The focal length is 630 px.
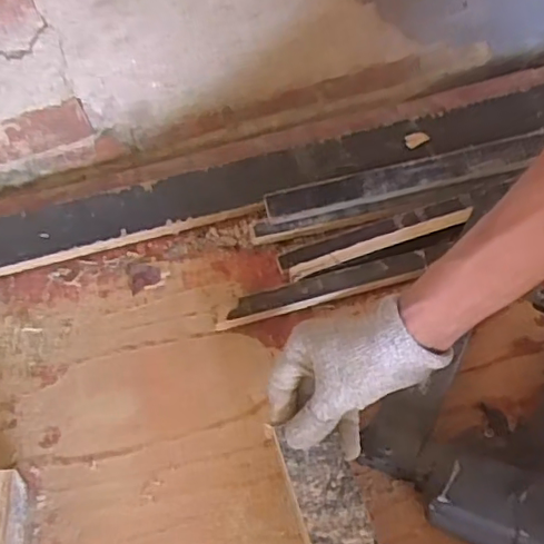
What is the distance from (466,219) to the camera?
24.97 inches

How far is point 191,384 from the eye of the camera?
582 mm

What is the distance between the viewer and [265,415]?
21.94 inches

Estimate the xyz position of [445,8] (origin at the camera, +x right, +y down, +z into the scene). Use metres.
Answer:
(0.194, -0.292, 0.735)

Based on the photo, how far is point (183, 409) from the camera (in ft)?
1.863

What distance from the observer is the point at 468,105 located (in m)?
0.750

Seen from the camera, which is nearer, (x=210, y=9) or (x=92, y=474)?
(x=92, y=474)

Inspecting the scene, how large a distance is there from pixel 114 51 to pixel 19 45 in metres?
0.086

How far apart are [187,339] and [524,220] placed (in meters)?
0.331

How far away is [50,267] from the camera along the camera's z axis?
2.182ft

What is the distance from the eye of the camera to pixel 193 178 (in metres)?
0.708

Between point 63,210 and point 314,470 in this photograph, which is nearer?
point 314,470

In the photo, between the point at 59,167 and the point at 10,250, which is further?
the point at 59,167

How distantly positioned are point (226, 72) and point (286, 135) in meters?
0.095

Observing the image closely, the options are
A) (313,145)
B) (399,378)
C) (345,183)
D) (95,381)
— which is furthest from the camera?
(313,145)

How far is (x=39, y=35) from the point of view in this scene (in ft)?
2.048

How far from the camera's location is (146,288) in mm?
650

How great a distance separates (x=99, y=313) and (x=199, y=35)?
0.979 feet

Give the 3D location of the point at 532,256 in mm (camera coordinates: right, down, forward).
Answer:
(170, -10, 413)

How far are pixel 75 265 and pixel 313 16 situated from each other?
36.1 centimetres

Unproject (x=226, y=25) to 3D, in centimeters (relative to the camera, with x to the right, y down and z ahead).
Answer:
(-4.6, -24.7, 66.9)

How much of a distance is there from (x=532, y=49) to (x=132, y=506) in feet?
2.380

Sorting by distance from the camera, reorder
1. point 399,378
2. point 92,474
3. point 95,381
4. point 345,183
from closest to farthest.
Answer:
1. point 399,378
2. point 92,474
3. point 95,381
4. point 345,183
